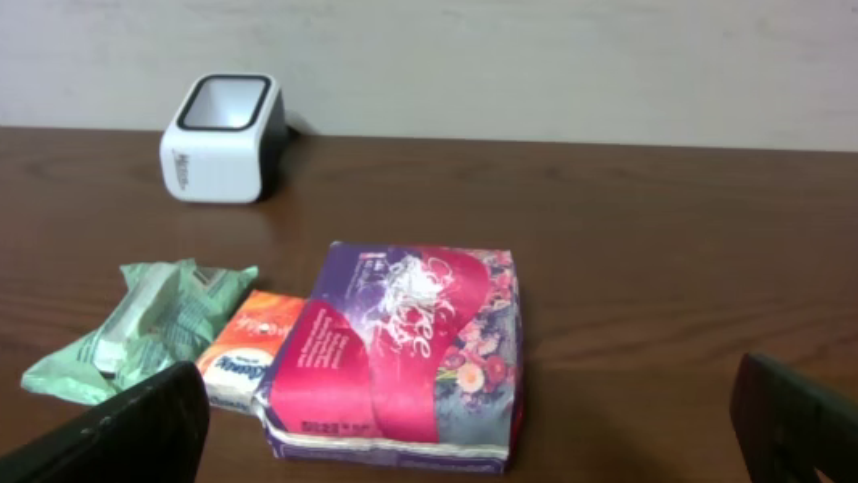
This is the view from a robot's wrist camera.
Prompt: compared to the purple tissue pack, is the white scanner closer to or farther from the camera?
(A) farther
(B) closer
Response: (A) farther

Prompt: Is the width of the purple tissue pack smaller than 21 centimeters?
(A) No
(B) Yes
Response: (B) Yes

Prompt: Taking the white scanner as the starting point, is the purple tissue pack up or down in the frame?
(A) up
(B) down
Response: (B) down

